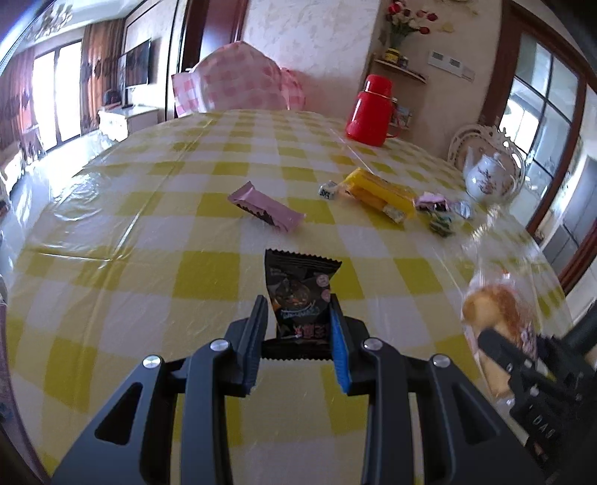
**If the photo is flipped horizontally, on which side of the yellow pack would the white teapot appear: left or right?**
left

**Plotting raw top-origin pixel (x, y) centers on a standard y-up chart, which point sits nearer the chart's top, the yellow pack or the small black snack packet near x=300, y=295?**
the small black snack packet

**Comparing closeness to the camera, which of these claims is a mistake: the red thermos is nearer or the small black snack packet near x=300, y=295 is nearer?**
the red thermos is nearer

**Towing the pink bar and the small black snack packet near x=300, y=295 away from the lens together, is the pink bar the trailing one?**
no

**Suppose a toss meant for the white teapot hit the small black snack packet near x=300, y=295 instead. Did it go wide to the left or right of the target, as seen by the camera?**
left

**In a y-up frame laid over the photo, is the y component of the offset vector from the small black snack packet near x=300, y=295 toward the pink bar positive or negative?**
positive

